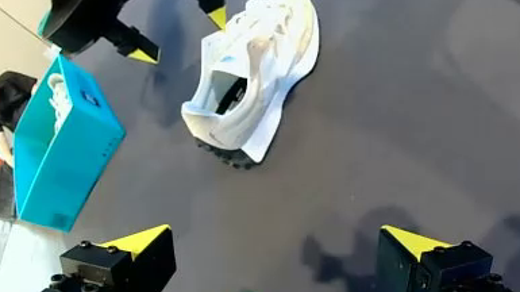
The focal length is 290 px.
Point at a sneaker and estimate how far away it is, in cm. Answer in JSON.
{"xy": [254, 69], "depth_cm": 33.0}
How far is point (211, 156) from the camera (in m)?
0.424
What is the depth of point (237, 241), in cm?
35.2
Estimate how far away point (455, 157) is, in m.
0.285
